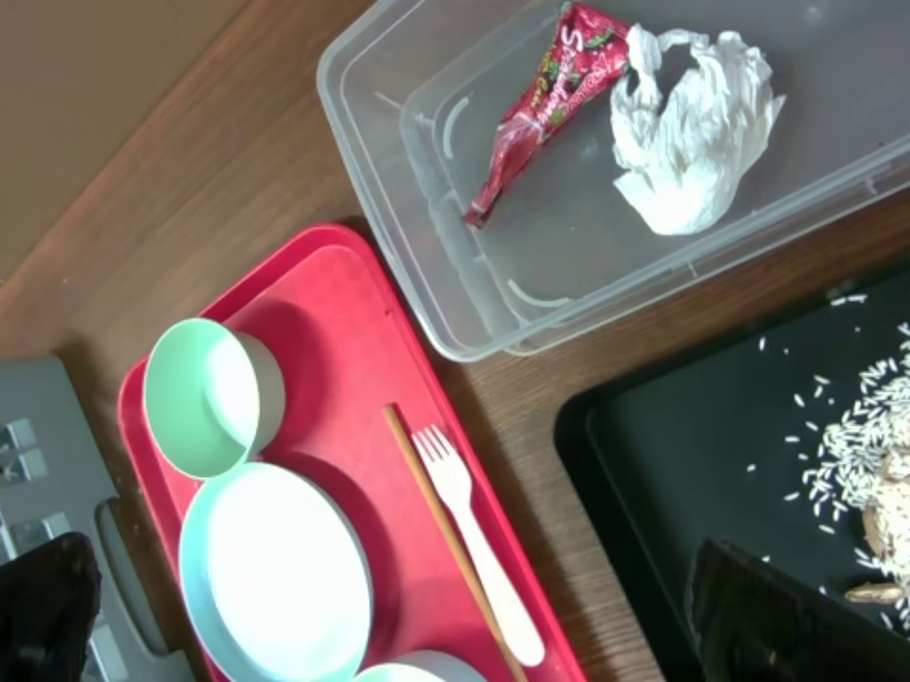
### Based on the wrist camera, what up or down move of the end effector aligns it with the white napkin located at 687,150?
3.1 centimeters up

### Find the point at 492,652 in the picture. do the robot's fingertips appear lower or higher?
higher

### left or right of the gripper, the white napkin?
right

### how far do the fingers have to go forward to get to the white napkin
23.9 centimeters

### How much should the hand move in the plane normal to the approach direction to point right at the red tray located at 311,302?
6.2 centimeters to the left, 9.4 centimeters down

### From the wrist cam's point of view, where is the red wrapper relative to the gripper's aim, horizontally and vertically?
10.5 centimeters to the right, 7.2 centimeters up

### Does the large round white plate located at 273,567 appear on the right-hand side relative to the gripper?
no

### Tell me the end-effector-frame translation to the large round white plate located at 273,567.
9.4 centimeters to the left, 28.9 centimeters down, 28.9 centimeters forward

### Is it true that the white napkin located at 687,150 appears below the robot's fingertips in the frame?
no

